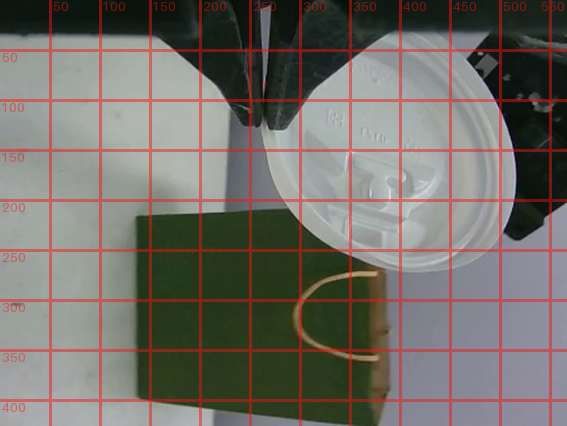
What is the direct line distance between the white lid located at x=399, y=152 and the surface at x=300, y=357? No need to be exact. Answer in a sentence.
The straight-line distance between the white lid located at x=399, y=152 and the surface at x=300, y=357 is 0.37 m.
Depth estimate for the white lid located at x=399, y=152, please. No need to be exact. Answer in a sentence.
The white lid located at x=399, y=152 sits 0.17 m from the camera.
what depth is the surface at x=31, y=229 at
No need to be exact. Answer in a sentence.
The z-distance from the camera to the surface at x=31, y=229 is 0.43 m.
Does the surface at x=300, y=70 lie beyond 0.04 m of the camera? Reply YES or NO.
YES
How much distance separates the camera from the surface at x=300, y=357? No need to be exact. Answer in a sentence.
From the lens, the surface at x=300, y=357 is about 0.50 m away.
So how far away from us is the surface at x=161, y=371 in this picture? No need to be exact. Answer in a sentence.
The surface at x=161, y=371 is at a depth of 0.56 m.
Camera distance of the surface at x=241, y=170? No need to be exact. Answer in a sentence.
In camera coordinates, the surface at x=241, y=170 has a depth of 0.87 m.
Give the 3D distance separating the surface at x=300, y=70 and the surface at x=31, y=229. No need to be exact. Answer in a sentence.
The Euclidean distance from the surface at x=300, y=70 to the surface at x=31, y=229 measures 0.41 m.
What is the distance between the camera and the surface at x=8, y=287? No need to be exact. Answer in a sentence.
The camera sees the surface at x=8, y=287 at a depth of 0.41 m.
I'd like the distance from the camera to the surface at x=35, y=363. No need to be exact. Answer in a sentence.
The camera sees the surface at x=35, y=363 at a depth of 0.43 m.
